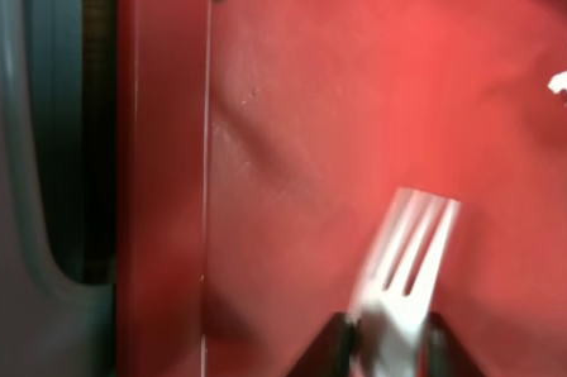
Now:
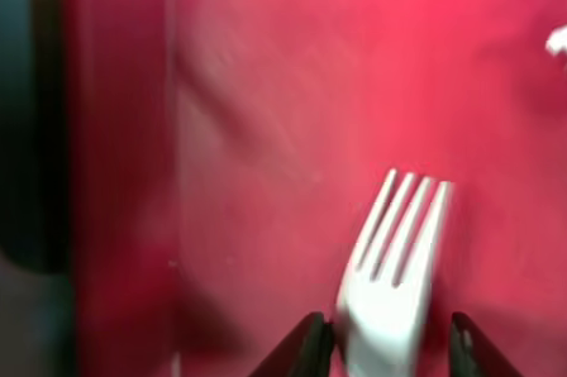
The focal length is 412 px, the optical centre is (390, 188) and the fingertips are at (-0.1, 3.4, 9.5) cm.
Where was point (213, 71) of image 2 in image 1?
[245, 104]
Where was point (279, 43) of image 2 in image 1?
[306, 79]
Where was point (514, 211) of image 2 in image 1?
[518, 231]
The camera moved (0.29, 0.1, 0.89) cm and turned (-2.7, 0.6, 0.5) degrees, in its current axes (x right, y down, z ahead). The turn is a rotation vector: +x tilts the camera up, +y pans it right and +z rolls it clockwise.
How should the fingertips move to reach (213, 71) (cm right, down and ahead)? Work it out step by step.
Same point in image 1: (245, 104)
Lens distortion: small
Without the rotation = (245, 104) rotated by (2.7, -0.6, -0.5) degrees = (238, 85)
Parallax in x = 238 - 213 = 25 px
Pixels from centre = 238 - 390 = -152 px
Depth = (focal length * move right - pixels from centre * move ahead) / parallax = (412 * 0.29 - (-152) * 0.89) / 25 = (119.48 - (-135.28)) / 25 = 254.76 / 25 = 10.2 cm
Right of the camera = (x - centre x) * depth / focal length = (213 - 390) * 10.2 / 412 = -4.4 cm
Down from the camera = (y - centre y) * depth / focal length = (71 - 188) * 10.2 / 412 = -2.9 cm
From the fingertips = (right, down, depth) - fingertips = (-4.4, -2.9, 10.2) - (-0.1, 3.4, 9.5) = (-4.3, -6.3, 0.7) cm
Would the fingertips close on that exact spot? no
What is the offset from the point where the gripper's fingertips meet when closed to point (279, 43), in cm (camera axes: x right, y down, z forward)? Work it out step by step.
Same point in image 1: (306, 79)
Lens distortion: small
Without the rotation = (306, 79) rotated by (2.7, -0.6, -0.5) degrees = (299, 58)
Parallax in x = 299 - 279 = 20 px
Pixels from centre = 299 - 390 = -91 px
Depth = (focal length * move right - pixels from centre * move ahead) / parallax = (412 * 0.29 - (-91) * 0.89) / 20 = (119.48 - (-80.99)) / 20 = 200.47 / 20 = 10.0 cm
Right of the camera = (x - centre x) * depth / focal length = (279 - 390) * 10.0 / 412 = -2.7 cm
Down from the camera = (y - centre y) * depth / focal length = (43 - 188) * 10.0 / 412 = -3.5 cm
From the fingertips = (right, down, depth) - fingertips = (-2.7, -3.5, 10.0) - (-0.1, 3.4, 9.5) = (-2.6, -6.9, 0.5) cm
Would the fingertips close on that exact spot? no
